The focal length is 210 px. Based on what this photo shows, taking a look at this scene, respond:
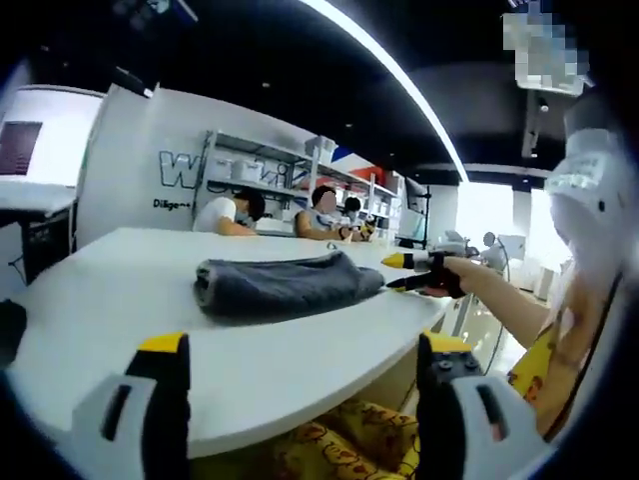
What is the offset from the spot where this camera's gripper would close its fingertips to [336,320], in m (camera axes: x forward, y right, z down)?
(0.152, 0.035, 0.060)

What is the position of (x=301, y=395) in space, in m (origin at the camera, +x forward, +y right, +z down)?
(0.129, -0.010, 0.117)

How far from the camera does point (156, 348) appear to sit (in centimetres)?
7.2

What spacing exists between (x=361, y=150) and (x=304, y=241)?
4.432 meters

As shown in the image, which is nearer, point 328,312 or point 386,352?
point 386,352

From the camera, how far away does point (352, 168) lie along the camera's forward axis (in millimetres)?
5168

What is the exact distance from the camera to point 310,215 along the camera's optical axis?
213.4cm

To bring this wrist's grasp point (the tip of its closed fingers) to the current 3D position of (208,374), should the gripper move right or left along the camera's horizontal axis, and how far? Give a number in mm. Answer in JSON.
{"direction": "left", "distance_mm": 82}

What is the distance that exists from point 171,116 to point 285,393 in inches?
125.78

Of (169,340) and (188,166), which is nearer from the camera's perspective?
(169,340)

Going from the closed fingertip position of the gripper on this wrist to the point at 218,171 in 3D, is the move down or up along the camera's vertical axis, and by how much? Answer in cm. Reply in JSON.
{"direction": "up", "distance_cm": 90.6}

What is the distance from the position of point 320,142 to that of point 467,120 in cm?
301.0

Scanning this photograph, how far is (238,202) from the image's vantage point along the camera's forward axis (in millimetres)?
1556

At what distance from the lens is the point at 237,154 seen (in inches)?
115.14

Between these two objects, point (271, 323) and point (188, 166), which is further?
point (188, 166)

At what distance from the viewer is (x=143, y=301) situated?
207 millimetres

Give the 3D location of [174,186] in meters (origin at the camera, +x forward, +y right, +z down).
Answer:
(2.278, -1.843, -0.717)

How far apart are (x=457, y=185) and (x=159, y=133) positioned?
7.577 meters

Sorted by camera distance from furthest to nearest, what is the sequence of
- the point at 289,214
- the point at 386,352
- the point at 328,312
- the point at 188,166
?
the point at 289,214
the point at 188,166
the point at 328,312
the point at 386,352

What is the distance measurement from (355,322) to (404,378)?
0.373m

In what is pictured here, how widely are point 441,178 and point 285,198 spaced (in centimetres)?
520.4

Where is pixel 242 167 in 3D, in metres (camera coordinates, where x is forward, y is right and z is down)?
(2.359, -0.872, -0.893)

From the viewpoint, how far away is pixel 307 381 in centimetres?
14.7

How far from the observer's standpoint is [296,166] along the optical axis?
387.2 cm

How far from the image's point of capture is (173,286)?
0.946ft

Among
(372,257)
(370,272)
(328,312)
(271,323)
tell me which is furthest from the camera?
(372,257)

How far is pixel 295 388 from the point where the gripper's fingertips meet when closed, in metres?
0.068
